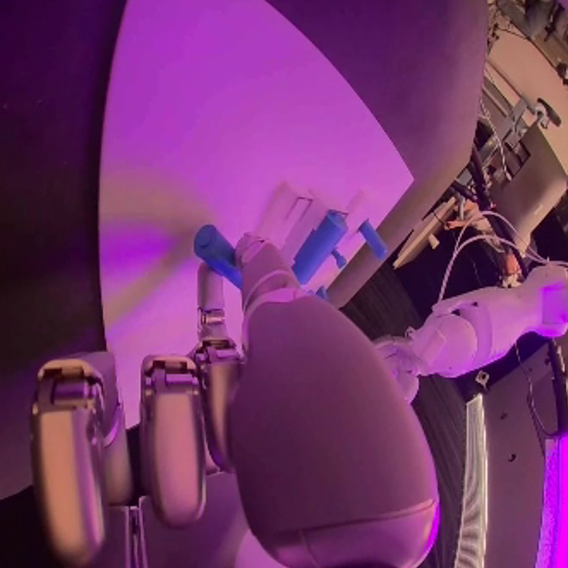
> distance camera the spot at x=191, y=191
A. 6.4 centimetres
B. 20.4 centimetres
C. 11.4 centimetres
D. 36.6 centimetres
C
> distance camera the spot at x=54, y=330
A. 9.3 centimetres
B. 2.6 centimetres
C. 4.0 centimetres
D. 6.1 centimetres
A
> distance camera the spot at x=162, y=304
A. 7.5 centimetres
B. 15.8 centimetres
B
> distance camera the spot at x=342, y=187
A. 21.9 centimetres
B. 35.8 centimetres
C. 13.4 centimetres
A
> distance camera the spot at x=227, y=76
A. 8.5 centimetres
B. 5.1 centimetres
A
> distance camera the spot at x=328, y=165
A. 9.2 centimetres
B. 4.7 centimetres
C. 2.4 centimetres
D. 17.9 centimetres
D
